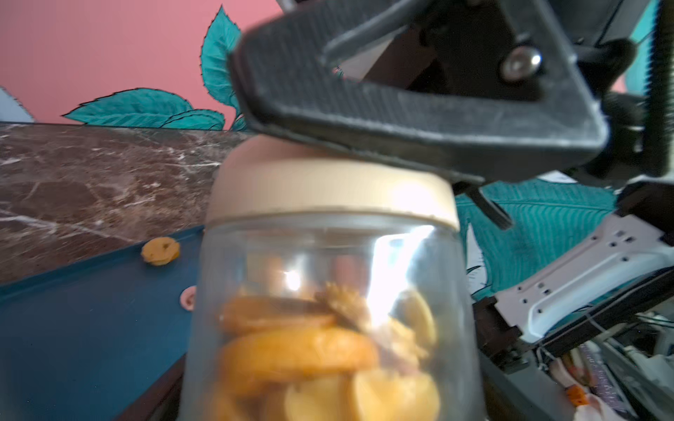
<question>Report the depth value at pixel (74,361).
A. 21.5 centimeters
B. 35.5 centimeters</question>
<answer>A</answer>
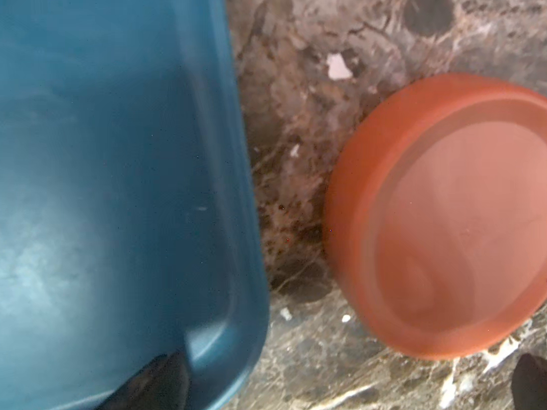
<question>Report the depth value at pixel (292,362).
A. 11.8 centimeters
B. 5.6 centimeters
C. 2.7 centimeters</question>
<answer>A</answer>
